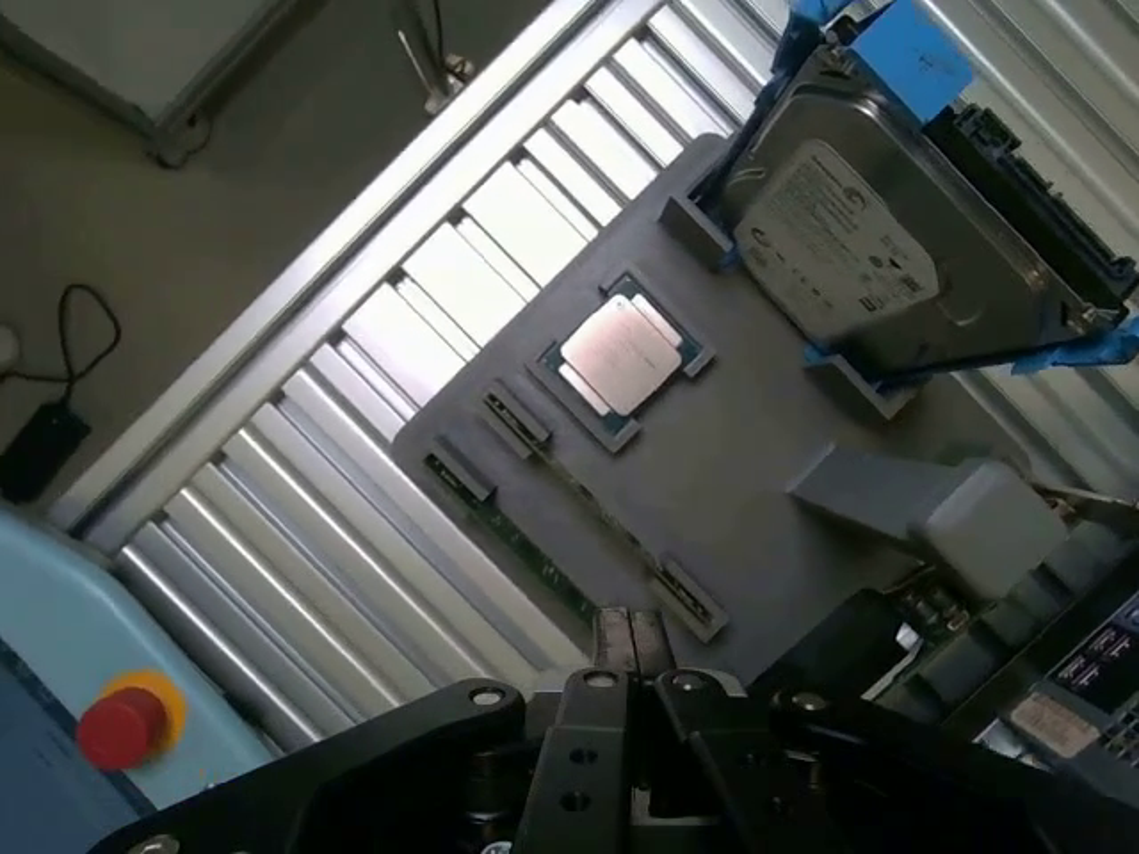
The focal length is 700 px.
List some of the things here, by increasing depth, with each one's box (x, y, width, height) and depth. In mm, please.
1. silver cpu processor: [721, 44, 397, 331]; 210 mm
2. red emergency stop button: [77, 687, 92, 83]; 272 mm
3. green ram module: [484, 391, 244, 251]; 301 mm
4. gray plastic tray: [393, 137, 627, 544]; 318 mm
5. green ram module: [425, 454, 173, 172]; 318 mm
6. black power adapter: [0, 285, 121, 219]; 1200 mm

